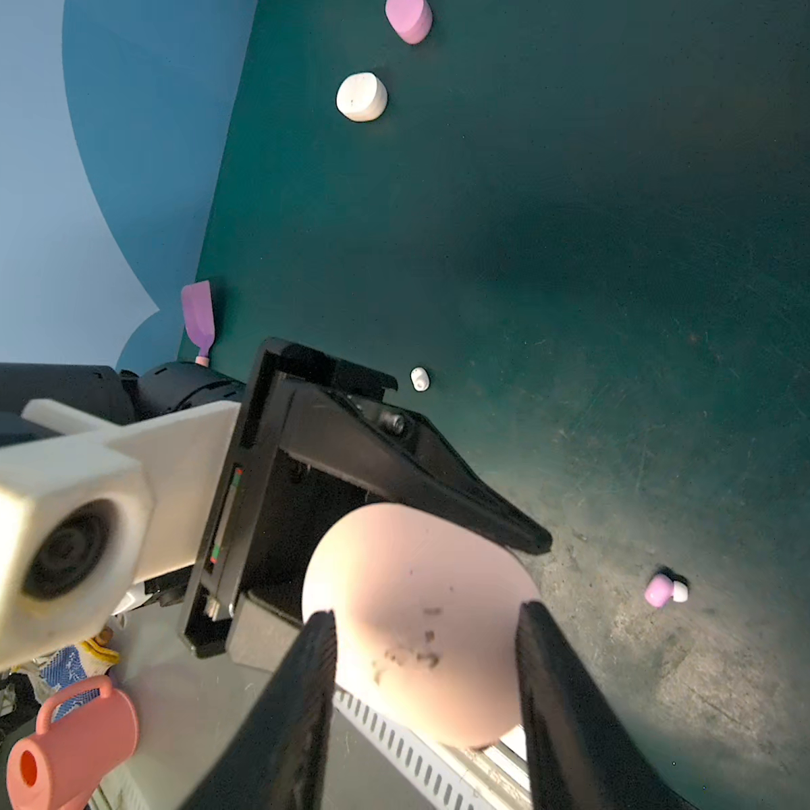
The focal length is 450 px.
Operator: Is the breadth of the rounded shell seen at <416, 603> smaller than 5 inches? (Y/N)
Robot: Y.
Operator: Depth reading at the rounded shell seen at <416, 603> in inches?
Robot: 3.6 inches.
